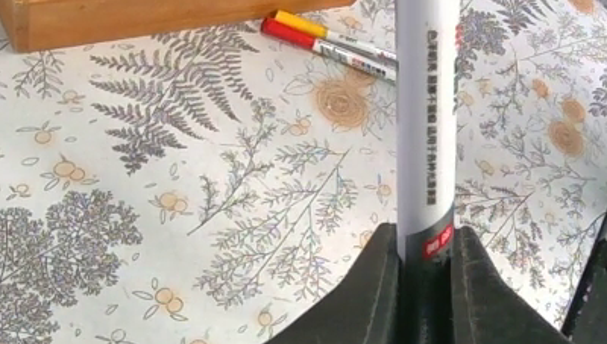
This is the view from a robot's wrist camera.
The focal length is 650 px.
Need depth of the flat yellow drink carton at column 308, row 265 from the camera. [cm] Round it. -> flat yellow drink carton not visible
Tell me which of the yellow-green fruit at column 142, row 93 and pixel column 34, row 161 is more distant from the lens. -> no yellow-green fruit in this image
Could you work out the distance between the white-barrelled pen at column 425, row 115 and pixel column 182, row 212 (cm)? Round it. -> 34 centimetres
